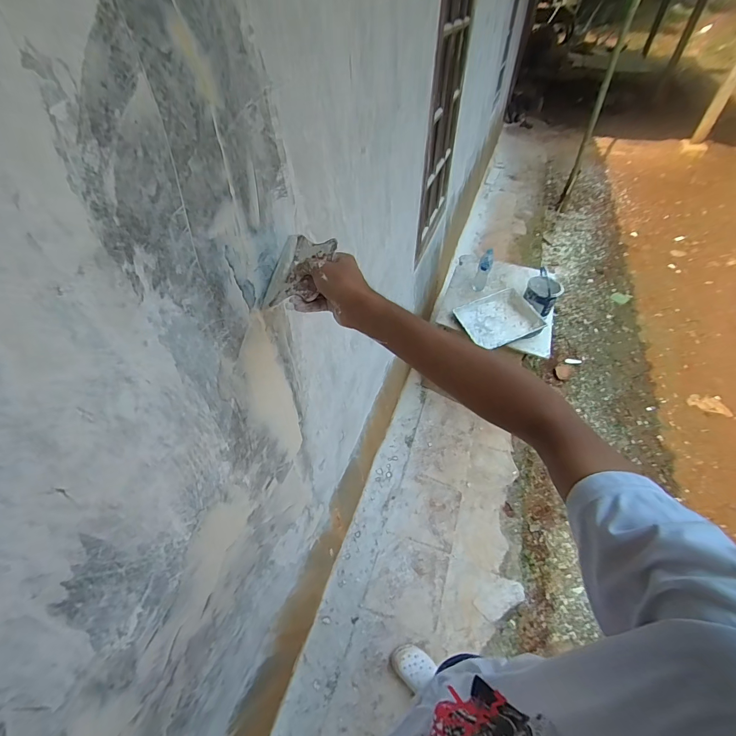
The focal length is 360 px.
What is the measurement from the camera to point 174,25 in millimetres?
294

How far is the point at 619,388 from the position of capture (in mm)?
2350

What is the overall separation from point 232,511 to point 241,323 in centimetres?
31.2

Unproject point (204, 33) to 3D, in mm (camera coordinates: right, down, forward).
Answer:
(-148, -304, 323)

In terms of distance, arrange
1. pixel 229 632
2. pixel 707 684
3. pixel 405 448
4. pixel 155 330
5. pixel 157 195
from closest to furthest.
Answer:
pixel 707 684 → pixel 157 195 → pixel 155 330 → pixel 229 632 → pixel 405 448

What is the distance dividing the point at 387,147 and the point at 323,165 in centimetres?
34.4

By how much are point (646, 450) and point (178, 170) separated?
101.93 inches

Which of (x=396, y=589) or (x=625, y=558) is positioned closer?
(x=625, y=558)

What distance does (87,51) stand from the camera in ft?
0.794

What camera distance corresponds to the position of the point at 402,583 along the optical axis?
1.459m

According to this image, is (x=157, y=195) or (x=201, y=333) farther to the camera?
(x=201, y=333)

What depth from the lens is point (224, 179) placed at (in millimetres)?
387

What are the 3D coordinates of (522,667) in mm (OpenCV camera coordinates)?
(180, 351, 416)

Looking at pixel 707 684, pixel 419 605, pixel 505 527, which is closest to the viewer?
pixel 707 684

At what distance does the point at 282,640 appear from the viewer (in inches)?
49.53

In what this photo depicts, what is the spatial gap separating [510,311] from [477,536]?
1084 mm

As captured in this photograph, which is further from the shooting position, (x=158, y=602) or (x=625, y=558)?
(x=158, y=602)

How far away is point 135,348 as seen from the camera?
331 mm

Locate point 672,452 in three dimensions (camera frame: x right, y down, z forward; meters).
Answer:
(1.771, 0.492, 2.067)

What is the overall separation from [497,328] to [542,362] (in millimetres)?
955

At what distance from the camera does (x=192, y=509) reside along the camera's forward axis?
0.478 m

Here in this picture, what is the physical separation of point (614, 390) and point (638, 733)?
8.509ft

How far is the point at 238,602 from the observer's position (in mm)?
686
